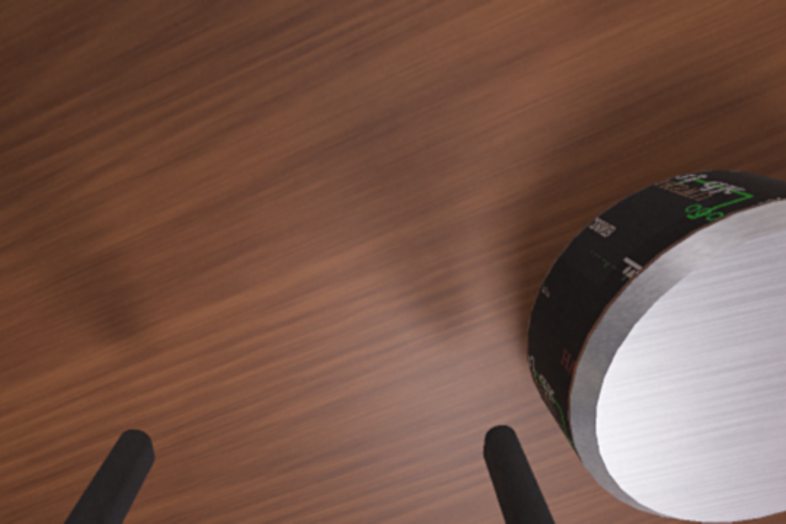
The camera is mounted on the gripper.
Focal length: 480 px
gripper lateral delta to the can near (693, 345): Right by 79 millimeters
gripper lateral delta to point (524, 173): Right by 51 millimeters
gripper lateral delta to point (203, 35): Left by 24 millimeters
gripper lateral delta to point (92, 213): Left by 56 millimeters
distance camera to the can near (693, 345): 98 millimeters
measured depth of point (92, 213): 118 millimeters
